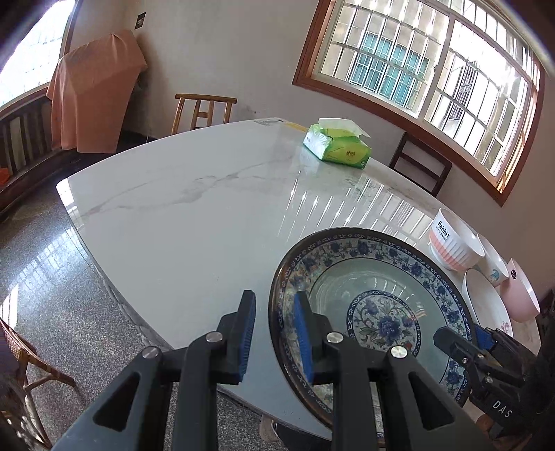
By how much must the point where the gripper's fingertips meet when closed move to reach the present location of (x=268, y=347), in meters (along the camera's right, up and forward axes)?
(-0.003, -0.039, 0.004)

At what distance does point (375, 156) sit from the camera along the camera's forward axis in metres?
1.051

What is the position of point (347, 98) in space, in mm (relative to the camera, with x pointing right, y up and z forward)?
(410, 784, 936)

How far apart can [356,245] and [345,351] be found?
0.426 ft

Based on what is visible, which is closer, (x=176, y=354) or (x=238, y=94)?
(x=176, y=354)

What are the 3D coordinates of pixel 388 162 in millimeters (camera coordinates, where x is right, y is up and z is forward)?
(654, 442, 1027)

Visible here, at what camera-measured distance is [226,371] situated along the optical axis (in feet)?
0.202

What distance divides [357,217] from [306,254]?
16.8 centimetres

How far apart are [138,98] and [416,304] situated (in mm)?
2490

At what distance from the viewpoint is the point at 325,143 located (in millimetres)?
405

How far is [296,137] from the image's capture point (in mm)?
522

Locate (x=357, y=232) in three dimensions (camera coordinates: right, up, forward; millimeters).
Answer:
(76, 7, 184)

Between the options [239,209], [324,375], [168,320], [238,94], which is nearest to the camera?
[324,375]

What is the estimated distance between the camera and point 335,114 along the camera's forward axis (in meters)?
1.019

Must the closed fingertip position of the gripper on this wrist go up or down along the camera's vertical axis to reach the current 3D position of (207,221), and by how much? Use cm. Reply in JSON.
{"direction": "up", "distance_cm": 5.4}

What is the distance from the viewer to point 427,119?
34.48 inches

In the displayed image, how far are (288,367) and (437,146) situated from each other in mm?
1297

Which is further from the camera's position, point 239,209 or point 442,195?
point 442,195

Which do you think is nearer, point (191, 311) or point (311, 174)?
point (191, 311)

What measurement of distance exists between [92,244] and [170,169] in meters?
0.158

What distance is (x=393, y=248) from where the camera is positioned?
0.603ft

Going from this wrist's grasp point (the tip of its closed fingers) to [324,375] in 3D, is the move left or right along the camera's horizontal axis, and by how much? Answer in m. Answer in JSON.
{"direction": "right", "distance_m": 0.018}

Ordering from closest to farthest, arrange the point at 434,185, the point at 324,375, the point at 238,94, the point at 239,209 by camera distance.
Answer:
the point at 324,375 → the point at 239,209 → the point at 434,185 → the point at 238,94

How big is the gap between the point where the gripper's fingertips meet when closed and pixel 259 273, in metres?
0.050

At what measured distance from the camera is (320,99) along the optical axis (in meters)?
1.006

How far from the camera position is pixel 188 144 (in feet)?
1.112

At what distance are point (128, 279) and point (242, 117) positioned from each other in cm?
141.4
